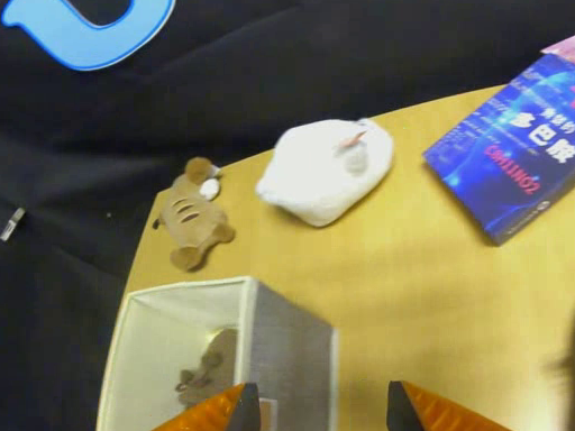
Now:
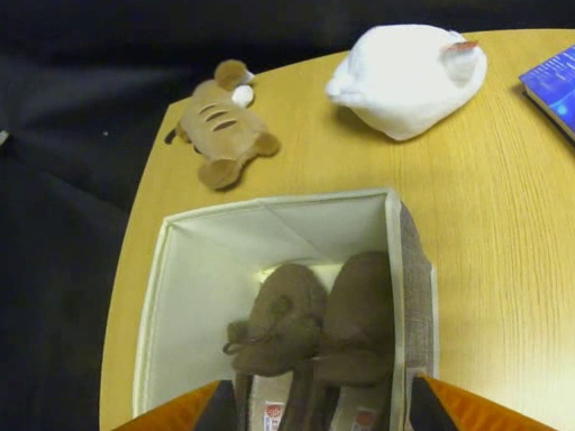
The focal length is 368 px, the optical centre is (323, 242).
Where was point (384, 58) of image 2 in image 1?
[292, 161]
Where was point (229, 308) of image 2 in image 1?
[182, 360]
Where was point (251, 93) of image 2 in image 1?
[216, 185]
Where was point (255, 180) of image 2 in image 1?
[215, 262]
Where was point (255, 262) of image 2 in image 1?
[203, 327]
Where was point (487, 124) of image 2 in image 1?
[395, 201]
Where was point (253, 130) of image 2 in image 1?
[212, 221]
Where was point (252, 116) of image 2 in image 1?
[213, 208]
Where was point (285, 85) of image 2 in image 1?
[244, 177]
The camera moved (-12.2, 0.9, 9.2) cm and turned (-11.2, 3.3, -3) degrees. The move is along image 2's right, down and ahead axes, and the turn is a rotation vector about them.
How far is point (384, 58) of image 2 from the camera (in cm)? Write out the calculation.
Match in image 1: (292, 161)
Lens distortion: too large to triangulate
Depth ≈ 33.9 cm
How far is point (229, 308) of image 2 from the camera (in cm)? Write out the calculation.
Match in image 1: (182, 360)
Lens distortion: too large to triangulate
Depth ≈ 34.0 cm
